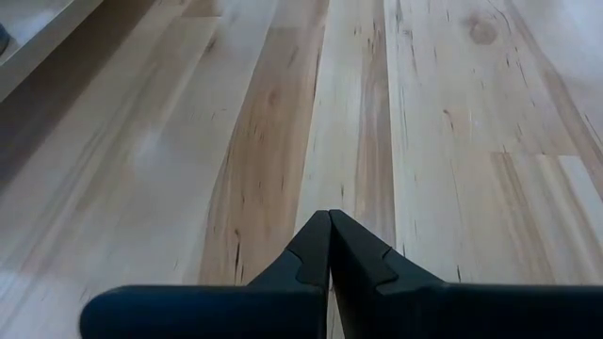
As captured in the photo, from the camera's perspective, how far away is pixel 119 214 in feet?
0.484

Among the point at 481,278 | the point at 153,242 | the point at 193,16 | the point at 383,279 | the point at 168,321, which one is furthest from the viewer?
the point at 193,16

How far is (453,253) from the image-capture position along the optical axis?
124mm

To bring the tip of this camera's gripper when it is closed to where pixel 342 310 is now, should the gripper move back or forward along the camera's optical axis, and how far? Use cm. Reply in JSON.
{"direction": "back", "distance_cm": 2.6}

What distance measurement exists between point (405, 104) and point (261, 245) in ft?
0.370

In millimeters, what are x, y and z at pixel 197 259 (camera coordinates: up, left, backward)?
(-38, 46, -131)

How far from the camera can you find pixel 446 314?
36mm

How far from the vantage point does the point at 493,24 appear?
0.701 ft

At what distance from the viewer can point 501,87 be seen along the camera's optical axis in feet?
0.578

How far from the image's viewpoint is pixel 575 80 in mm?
174

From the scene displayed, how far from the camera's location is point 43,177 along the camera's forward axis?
0.165 metres

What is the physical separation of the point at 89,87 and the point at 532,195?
27.1cm

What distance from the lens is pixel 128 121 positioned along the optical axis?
0.186 meters

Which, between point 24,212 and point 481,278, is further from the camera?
point 24,212

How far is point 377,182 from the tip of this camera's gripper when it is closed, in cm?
4.7

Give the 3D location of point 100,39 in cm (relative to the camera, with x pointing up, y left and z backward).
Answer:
(10.9, 16.6, -24.7)

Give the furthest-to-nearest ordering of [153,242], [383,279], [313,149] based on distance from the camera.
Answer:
[313,149], [153,242], [383,279]

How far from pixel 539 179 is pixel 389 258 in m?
0.115

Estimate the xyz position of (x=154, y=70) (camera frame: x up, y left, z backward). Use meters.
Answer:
(0.073, 0.106, -0.215)

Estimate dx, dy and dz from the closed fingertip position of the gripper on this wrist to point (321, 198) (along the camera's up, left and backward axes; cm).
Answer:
(0.7, 0.2, -3.4)

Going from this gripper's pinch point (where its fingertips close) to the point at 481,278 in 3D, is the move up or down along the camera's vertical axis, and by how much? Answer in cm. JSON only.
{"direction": "down", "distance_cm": 2.2}

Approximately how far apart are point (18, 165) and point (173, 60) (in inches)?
4.47

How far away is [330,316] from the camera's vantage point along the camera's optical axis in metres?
0.114

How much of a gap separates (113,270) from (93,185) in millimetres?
53

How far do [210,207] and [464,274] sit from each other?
0.113 meters

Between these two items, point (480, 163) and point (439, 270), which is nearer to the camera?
point (439, 270)

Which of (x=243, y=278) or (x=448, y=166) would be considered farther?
(x=448, y=166)
